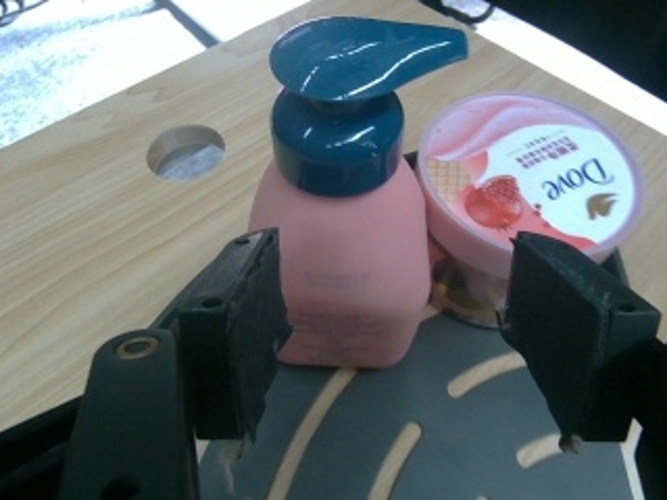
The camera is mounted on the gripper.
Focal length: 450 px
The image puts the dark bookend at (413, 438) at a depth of 20 cm.
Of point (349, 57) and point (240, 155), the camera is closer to point (349, 57).
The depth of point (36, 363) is 22 cm.
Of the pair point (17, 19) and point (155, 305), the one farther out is point (17, 19).
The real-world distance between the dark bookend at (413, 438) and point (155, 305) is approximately 15 cm.
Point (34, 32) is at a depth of 144 cm.
